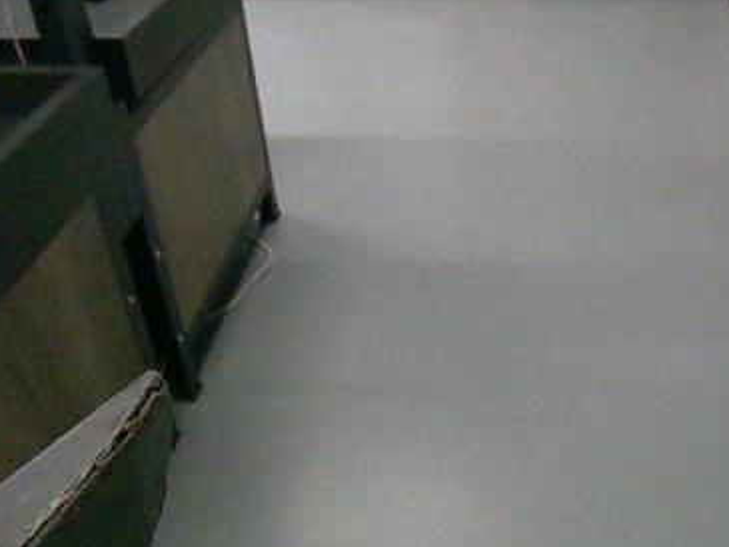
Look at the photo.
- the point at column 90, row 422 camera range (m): 0.091
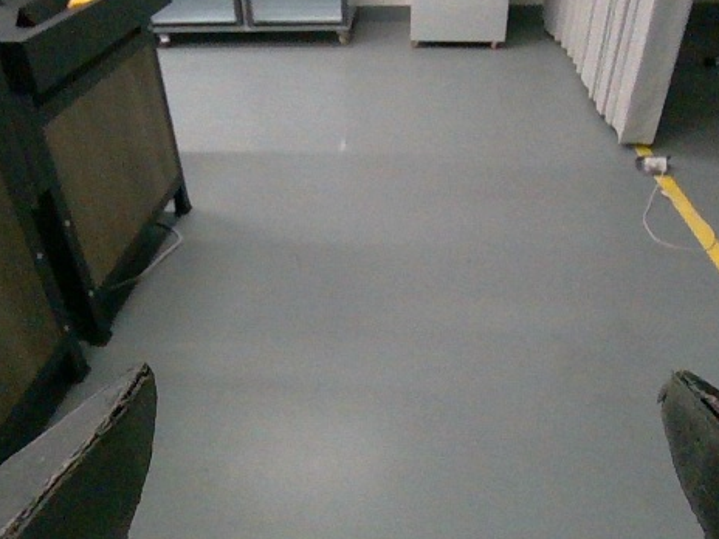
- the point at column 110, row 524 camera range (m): 0.085
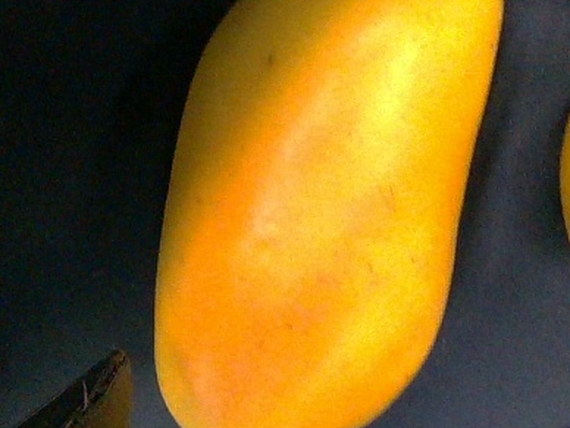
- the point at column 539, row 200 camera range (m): 0.132
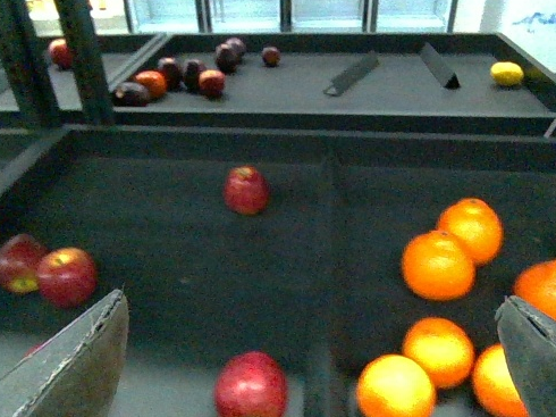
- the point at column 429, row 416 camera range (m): 0.467
